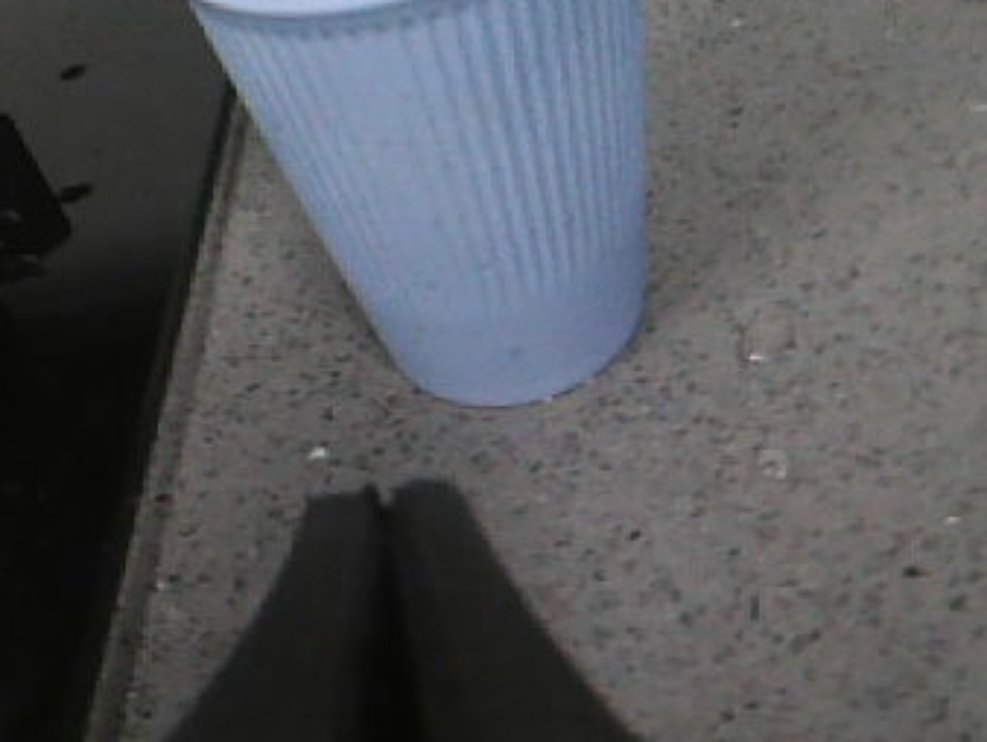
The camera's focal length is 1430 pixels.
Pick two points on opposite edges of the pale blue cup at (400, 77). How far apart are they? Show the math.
Actual size ≈ 6.9 cm
Edge pixels: (232, 81), (640, 72)
Size in pixels = √((640 - 232)² + (81 - 72)²) = 408 px
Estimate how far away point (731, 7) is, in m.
0.366
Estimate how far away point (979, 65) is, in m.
0.325
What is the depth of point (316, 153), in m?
0.238
